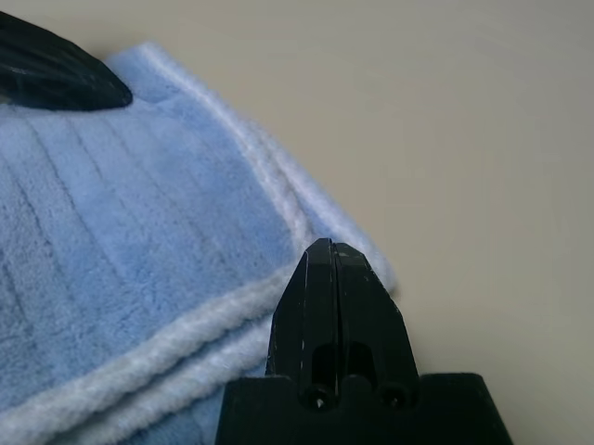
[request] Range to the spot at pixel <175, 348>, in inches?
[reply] 4.3 inches from the camera.
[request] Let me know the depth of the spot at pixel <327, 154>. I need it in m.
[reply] Depth: 0.191 meters.
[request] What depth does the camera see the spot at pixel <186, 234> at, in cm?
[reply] 13.4 centimeters from the camera.
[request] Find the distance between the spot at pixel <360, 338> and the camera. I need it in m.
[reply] It's 0.078 meters away.
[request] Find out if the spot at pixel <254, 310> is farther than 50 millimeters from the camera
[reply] yes
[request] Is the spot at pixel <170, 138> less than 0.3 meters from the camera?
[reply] yes
